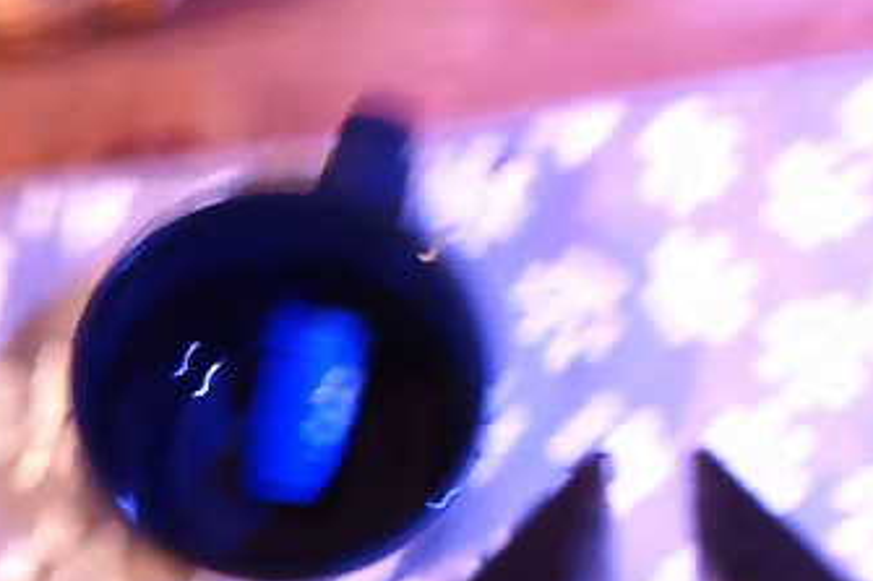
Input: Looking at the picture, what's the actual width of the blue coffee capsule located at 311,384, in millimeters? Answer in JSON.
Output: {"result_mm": 24}
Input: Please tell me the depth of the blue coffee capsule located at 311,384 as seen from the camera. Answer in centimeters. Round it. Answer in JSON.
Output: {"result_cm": 28}
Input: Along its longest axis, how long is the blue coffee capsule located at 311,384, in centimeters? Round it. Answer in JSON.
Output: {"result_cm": 5}
